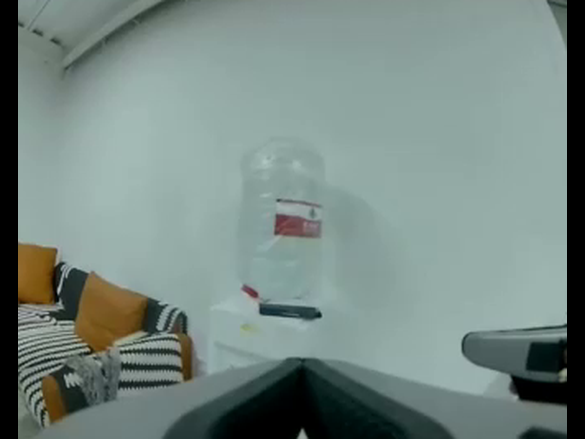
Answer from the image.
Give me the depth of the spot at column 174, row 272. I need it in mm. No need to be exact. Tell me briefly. That's 1153 mm.
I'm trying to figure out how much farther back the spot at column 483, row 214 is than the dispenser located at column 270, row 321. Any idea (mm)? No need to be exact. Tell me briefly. Something like 103 mm.
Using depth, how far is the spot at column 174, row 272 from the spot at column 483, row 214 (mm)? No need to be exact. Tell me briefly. Looks like 1336 mm.
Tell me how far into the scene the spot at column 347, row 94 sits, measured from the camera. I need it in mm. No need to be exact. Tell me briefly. Close to 921 mm.
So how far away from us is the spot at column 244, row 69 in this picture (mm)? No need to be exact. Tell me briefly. Depth: 1125 mm.
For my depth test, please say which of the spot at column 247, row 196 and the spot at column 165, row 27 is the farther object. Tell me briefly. Probably the spot at column 165, row 27.
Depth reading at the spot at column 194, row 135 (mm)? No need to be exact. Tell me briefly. Somewhere near 1189 mm.
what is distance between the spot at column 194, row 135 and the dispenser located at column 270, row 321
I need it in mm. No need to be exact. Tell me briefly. Best guess: 1001 mm.
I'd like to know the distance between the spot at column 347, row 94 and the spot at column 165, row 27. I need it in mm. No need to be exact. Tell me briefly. I'd say 1512 mm.
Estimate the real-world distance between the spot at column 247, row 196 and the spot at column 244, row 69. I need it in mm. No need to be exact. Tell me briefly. I'd say 790 mm.
